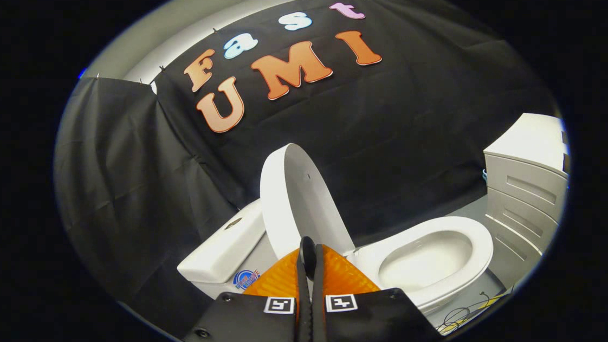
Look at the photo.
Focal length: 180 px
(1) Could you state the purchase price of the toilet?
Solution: The price of the toilet cannot be determined from the photograph.
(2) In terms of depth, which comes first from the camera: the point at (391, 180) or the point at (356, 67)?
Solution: the point at (356, 67)
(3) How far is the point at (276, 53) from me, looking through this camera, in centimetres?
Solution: 79.4cm
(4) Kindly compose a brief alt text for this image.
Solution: Fisheye view of a gripper with orange fingers facing a white toilet, with the words "Fast UMI" on a black curtain behind it.
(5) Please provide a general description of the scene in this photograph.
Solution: The wide-angle view shows a white toilet in front of a black fabric backdrop on which colorful letters are mounted. A white unit with drawer-like panels stands at the right, and some cables lie on the floor near it. The black and orange fingers of a gripper extend into view from the bottom edge.
